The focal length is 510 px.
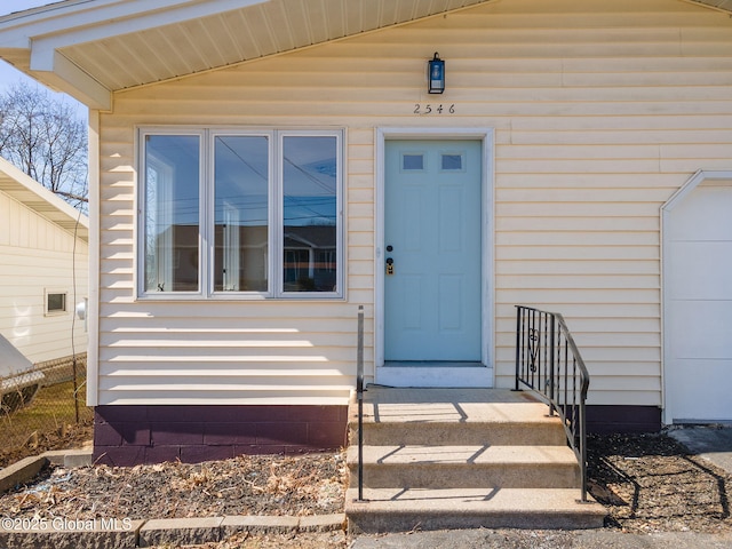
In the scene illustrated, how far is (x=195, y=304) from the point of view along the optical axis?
4.26 m

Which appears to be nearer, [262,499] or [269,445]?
[262,499]

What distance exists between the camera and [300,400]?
4250mm

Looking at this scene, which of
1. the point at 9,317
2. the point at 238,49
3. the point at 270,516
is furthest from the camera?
the point at 9,317

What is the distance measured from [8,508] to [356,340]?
269cm

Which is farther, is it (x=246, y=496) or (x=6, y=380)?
(x=6, y=380)

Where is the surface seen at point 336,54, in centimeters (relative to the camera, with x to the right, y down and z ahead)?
(-25, -186, 429)

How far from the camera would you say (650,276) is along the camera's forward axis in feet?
14.1

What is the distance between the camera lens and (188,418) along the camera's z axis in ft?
13.9

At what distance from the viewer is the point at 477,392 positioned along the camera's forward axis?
163 inches

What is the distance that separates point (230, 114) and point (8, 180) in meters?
5.33

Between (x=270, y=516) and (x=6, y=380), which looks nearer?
(x=270, y=516)

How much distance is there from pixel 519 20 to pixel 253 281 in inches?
125

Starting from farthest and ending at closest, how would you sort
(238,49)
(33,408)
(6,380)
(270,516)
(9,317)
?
(9,317) > (33,408) > (6,380) > (238,49) > (270,516)

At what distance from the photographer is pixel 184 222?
4316mm

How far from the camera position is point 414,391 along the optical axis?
414 cm

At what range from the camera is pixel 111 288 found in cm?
425

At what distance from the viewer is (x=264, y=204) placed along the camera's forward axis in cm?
432

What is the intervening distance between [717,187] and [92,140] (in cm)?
540

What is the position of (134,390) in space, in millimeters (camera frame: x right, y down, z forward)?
(-1946, 975, 4254)

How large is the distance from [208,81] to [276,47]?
644 millimetres

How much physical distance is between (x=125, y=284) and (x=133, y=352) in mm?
580

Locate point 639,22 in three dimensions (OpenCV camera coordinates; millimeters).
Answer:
(2333, -2148, 4312)
